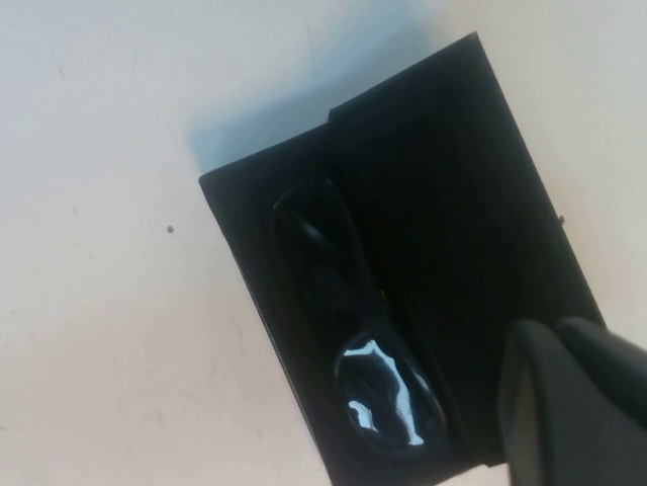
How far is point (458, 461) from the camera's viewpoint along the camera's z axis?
270 mm

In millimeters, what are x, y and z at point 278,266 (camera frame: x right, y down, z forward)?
(-19, 5, 274)

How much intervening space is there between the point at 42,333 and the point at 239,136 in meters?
0.140

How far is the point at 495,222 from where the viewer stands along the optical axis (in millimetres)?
256

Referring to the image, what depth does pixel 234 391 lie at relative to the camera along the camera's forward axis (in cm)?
30.9

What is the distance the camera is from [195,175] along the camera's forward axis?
1.036 ft

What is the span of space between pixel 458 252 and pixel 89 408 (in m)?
0.197

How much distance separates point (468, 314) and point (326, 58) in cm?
15.1

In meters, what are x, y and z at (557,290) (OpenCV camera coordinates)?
(0.096, 0.014, 0.250)

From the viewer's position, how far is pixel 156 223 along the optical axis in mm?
314

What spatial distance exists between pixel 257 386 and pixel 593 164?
0.204 metres

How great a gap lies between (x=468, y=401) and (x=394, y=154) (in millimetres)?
112

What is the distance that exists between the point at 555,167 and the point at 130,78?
22.2 centimetres

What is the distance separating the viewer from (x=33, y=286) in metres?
0.312

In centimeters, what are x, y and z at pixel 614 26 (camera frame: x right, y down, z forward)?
(14.9, -11.7, 31.4)

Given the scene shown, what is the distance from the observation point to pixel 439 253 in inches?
10.43

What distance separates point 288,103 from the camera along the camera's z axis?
31.7 cm

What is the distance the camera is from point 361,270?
0.274 m
